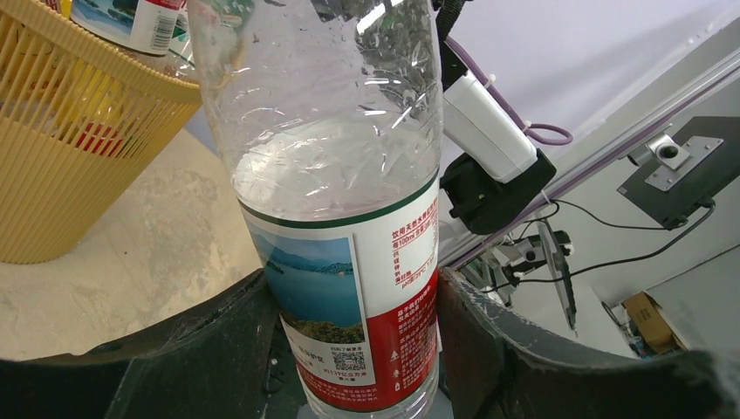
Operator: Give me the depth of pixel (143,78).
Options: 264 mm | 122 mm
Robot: 264 mm
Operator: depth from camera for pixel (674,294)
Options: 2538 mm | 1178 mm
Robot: 2538 mm
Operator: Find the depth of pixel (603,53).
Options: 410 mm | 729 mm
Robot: 729 mm
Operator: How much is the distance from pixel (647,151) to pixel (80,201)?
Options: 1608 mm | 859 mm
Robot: 859 mm
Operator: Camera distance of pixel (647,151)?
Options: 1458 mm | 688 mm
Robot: 688 mm
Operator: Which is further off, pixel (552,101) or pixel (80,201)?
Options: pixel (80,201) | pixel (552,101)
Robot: pixel (552,101)
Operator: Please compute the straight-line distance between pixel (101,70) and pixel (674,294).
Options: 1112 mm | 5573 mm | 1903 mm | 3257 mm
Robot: 3257 mm
